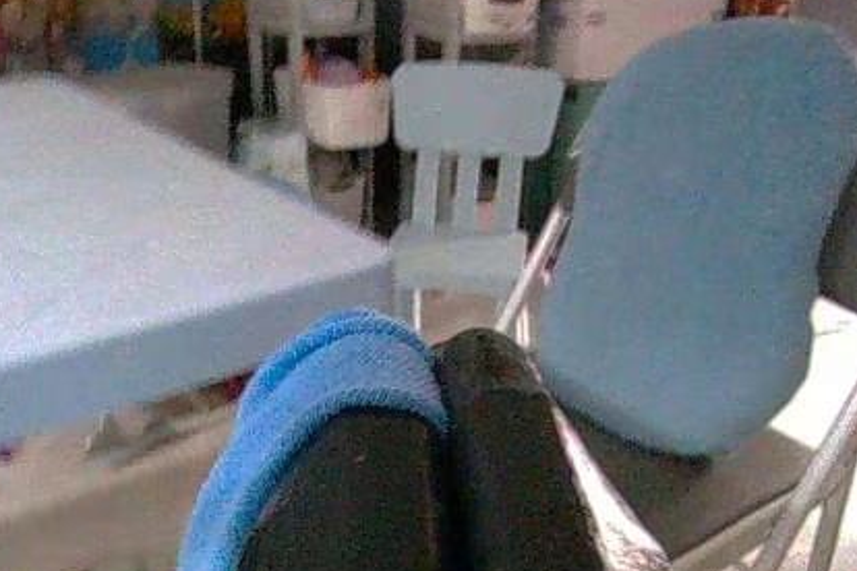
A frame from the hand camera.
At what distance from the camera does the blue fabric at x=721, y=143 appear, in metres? 0.843 m
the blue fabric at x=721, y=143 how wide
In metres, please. 0.252 m
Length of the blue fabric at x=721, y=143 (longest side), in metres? 0.450 m
